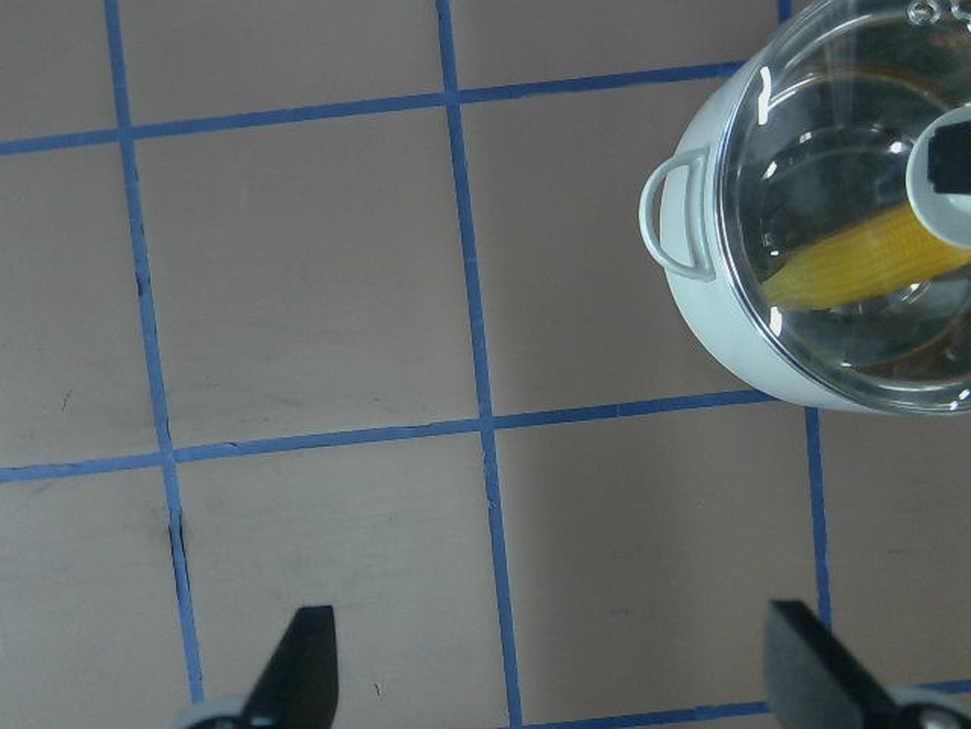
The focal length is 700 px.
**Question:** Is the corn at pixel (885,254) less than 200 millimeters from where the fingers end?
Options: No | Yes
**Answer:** No

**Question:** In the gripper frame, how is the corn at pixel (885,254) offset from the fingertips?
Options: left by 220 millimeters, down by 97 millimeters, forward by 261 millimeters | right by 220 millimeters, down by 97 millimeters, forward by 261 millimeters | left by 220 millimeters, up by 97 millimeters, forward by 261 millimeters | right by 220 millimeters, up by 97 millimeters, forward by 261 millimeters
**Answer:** right by 220 millimeters, up by 97 millimeters, forward by 261 millimeters

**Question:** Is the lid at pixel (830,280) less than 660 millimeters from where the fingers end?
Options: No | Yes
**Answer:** Yes

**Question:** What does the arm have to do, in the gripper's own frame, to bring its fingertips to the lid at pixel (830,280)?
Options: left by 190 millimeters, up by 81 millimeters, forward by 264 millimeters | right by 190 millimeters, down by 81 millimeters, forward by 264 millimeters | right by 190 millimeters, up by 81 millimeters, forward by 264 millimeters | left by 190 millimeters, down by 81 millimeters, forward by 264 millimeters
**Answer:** right by 190 millimeters, up by 81 millimeters, forward by 264 millimeters

